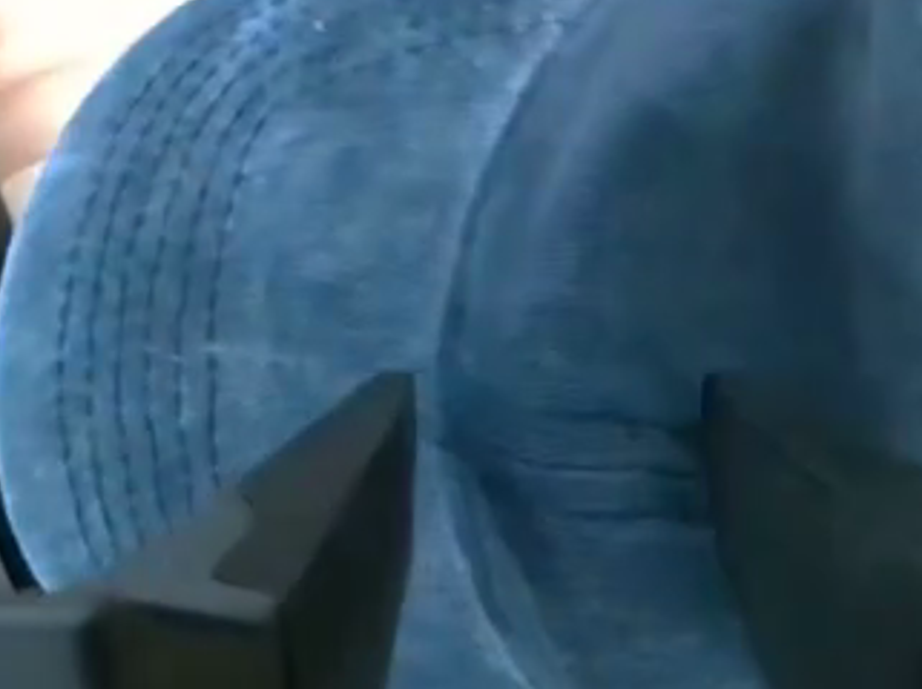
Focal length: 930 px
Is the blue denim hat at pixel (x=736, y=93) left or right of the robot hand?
Right.

